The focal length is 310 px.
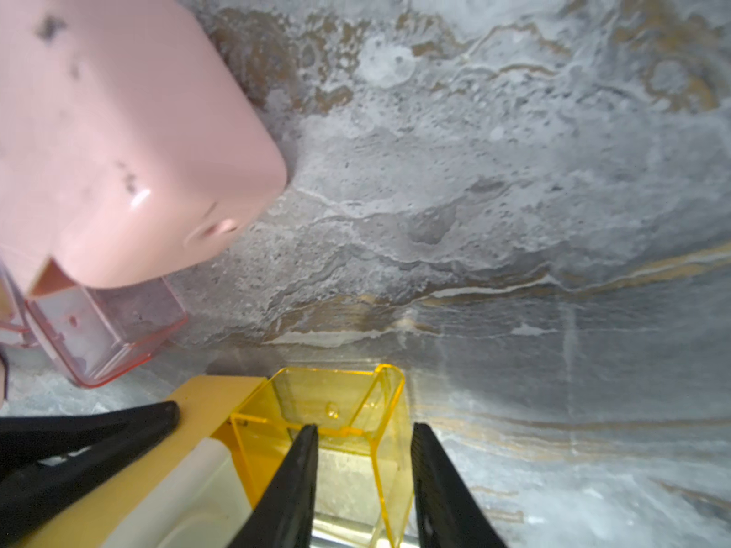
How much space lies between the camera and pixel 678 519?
98 mm

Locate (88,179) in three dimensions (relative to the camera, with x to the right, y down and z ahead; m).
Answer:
(-0.061, -0.020, 0.068)

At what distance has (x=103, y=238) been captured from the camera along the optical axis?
2.88 inches

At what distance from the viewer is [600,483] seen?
0.339 feet

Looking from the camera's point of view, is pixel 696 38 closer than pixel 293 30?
Yes

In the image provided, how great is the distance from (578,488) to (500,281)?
0.244 ft

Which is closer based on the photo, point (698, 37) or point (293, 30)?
point (698, 37)

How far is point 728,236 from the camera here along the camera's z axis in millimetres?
75

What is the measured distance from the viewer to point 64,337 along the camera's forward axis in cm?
14.6

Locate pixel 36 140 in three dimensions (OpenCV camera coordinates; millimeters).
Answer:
(-76, -29, 71)

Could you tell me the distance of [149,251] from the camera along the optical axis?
0.08 meters

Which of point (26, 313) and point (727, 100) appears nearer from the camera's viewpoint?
point (727, 100)

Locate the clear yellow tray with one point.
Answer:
(336, 403)

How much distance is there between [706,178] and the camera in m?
0.07

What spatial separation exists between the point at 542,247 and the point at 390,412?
0.232 ft

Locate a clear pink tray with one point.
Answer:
(103, 327)

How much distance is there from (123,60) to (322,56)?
0.05 m

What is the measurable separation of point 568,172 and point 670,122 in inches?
0.89

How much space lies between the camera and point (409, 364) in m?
0.12
